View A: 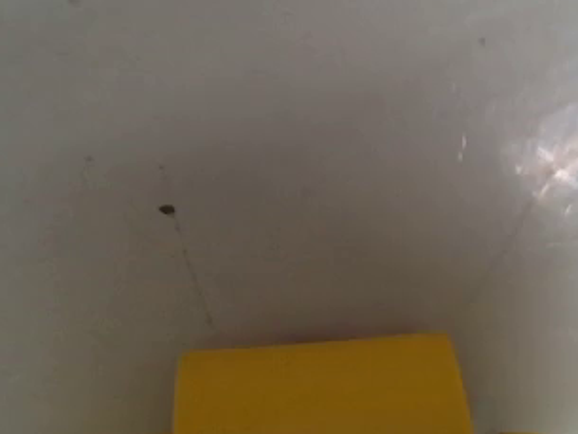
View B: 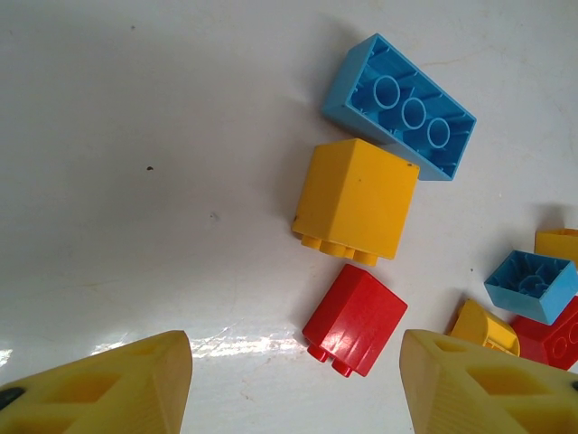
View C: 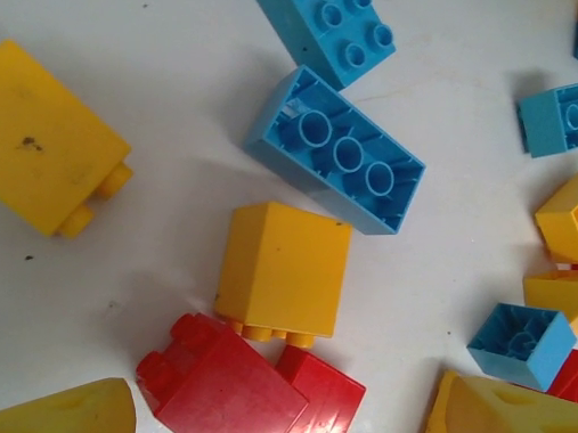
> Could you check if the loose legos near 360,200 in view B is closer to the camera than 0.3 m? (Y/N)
Y
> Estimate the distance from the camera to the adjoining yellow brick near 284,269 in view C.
0.138 m
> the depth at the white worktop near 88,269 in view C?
0.141 m
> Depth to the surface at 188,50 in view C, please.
0.161 m
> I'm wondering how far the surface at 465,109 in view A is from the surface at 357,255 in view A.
0.021 m
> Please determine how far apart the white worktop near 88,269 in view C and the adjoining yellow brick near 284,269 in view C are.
0.063 m
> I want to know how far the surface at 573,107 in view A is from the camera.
0.084 m
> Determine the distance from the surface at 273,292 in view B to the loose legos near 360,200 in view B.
0.056 m
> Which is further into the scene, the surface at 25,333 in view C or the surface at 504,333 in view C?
The surface at 504,333 in view C
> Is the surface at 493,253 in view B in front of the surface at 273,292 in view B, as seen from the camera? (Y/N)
N
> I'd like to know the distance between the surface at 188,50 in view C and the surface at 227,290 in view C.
0.086 m
